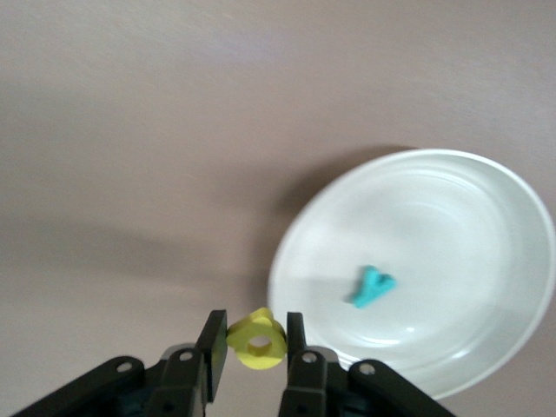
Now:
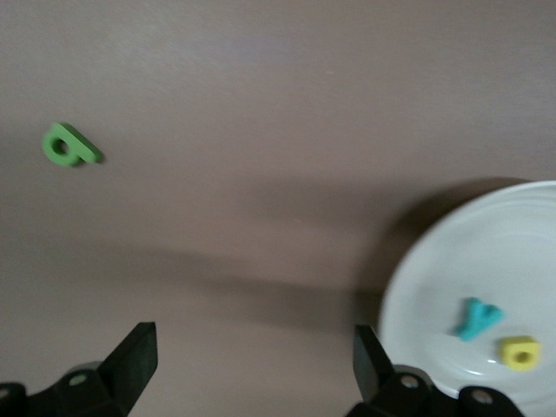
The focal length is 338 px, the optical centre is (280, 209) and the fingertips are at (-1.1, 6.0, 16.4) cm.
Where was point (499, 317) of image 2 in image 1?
[393, 286]
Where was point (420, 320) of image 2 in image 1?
[317, 286]
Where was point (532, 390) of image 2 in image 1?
[419, 356]
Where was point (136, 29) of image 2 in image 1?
out of view
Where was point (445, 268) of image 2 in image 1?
[340, 235]
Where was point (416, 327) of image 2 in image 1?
[313, 294]
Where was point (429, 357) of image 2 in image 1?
[327, 324]
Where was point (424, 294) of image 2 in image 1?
[321, 260]
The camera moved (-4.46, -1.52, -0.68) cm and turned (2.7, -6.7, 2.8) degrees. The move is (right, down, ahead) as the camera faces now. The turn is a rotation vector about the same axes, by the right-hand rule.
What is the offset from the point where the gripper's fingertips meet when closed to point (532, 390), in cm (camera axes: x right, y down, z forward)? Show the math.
Match in image 1: (419, 356)
Lens distortion: small
Without the rotation = (419, 356) rotated by (-2.7, 6.7, -2.8) degrees = (480, 376)
Disparity in x = 480 − 532 = -52 px
Pixels from centre = 480 − 280 = 200 px
Depth = (focal length × move right − pixels from centre × move ahead) ÷ disparity = (338 × (-4.46) − 200 × (-0.68)) ÷ (-52) = (-1507.48 − (-136)) ÷ (-52) = -1371.48 ÷ (-52) = 26.4 cm
Right of the camera ≈ 20.0 cm
Down from the camera ≈ 14.3 cm
Offset = (right, down, depth) − fingertips = (20.0, 14.3, 26.4) − (-1.1, 6.0, 16.4) = (21.1, 8.3, 10.0) cm
Between the fingers? no
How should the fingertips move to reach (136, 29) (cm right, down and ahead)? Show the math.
Match in image 1: out of view, so can't triangulate
Depth by eye ≈ 20.6 cm
Right of the camera ≈ -8.9 cm
Down from the camera ≈ -11.2 cm
Offset = (right, down, depth) − fingertips = (-8.9, -11.2, 20.6) − (-1.1, 6.0, 16.4) = (-7.8, -17.2, 4.2) cm
Between the fingers? no
